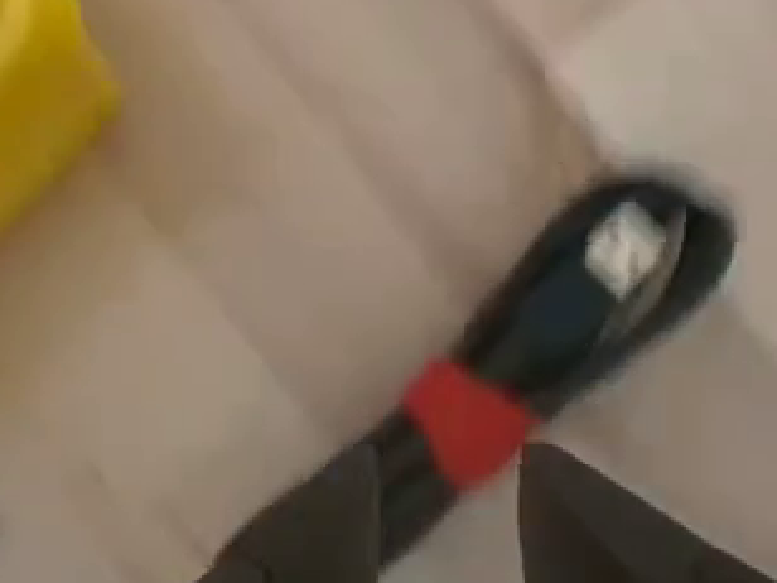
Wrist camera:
Lengthwise, the red strap at (470, 420) comes in at around 26 mm.
The red strap at (470, 420) is approximately 18 mm in width.
In this image, the depth of the red strap at (470, 420) is roughly 169 mm.
